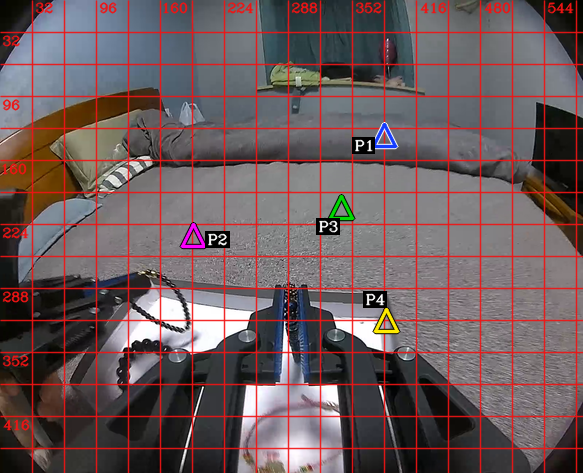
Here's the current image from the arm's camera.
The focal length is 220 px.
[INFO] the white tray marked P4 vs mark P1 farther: mark P1
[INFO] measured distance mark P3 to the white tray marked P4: 27.6 cm
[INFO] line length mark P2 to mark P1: 62.0 cm
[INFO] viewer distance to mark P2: 39.9 cm
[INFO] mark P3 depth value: 42.2 cm
